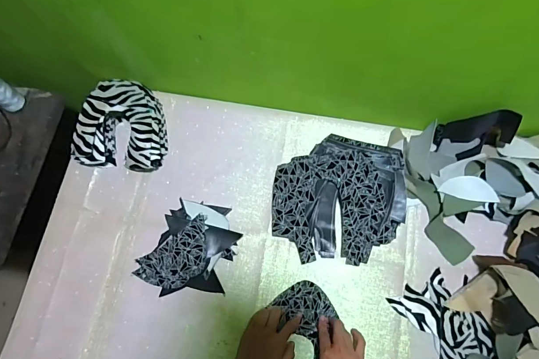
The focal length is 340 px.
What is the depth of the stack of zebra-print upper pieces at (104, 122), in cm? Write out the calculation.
Edges: (71, 141), (168, 141)
Physical size ≈ 19.3 cm
Apparent size = 168 - 71 = 97 px
Distance from the camera = focal length · physical size / apparent size = 340 · 19.3 / 97 = 67.6 cm
